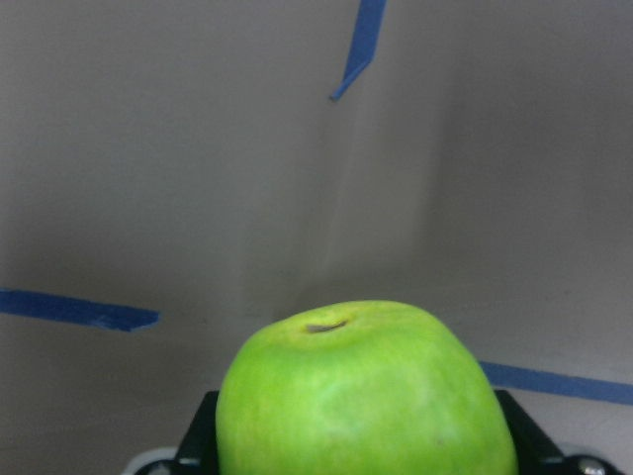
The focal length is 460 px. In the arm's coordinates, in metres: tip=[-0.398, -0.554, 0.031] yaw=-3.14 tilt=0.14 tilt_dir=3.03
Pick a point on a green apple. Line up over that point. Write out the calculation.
Green apple: pixel (350, 388)
Going straight down, the gripper lands at: (338, 367)
Gap right in the image ~ -0.008 m (as if seen from straight overhead; perspective puts the point's pixel right of the landing spot)
Gap up in the image ~ 0.020 m (as if seen from straight overhead; perspective puts the point's pixel below the landing spot)
Image right, in the arm's axes = (cos(yaw), sin(yaw)) = (cos(-3.14), sin(-3.14)) = (-1.000, -0.002)
Image up, in the arm's axes = (-sin(yaw), cos(yaw)) = (0.002, -1.000)
Move = gap right * image right + gap up * image up = -0.008 * (-1.000, -0.002) + 0.020 * (0.002, -1.000) = (0.008, -0.020) m
Goal = tip + move = (-0.398, -0.554) + (0.008, -0.020) = (-0.390, -0.574) m
Length of the move = sqrt(0.008**2 + (-0.020)**2) = 0.022 m
Lined up before the move (within 0.02 m)? 0.022 >= 0.02, so no
